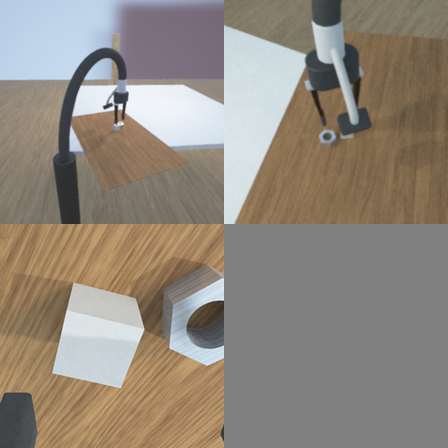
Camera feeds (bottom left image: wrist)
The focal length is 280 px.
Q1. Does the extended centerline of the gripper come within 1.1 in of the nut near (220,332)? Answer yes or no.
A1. No.

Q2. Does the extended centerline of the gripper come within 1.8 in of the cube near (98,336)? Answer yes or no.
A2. Yes.

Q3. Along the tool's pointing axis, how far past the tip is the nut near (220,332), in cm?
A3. 4 cm.

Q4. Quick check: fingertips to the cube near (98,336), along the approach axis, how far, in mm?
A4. 21 mm.

